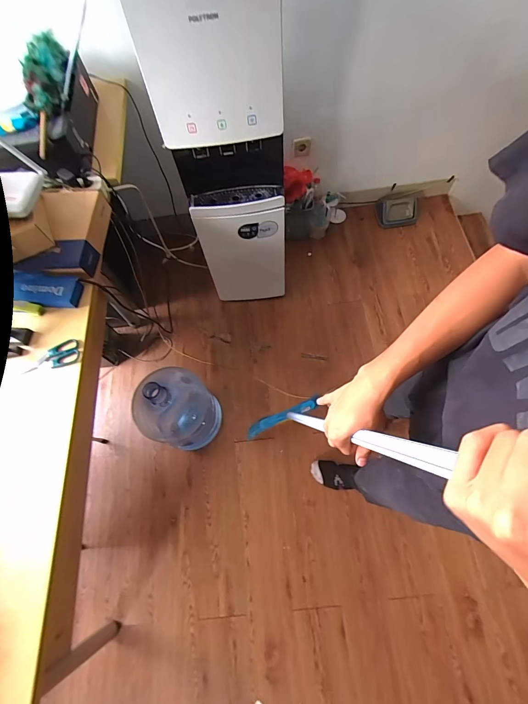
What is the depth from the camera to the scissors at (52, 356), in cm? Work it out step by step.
Opposite edges: (22, 374), (80, 347)
Real size across the view ≈ 15.0 cm
Size in the image = √((80 − 22)² + (374 − 347)²) = 64 px
Focal length ≈ 330 px
Distance = focal length × real size / size in the image = 330 × 15.0 / 64 = 77.3 cm
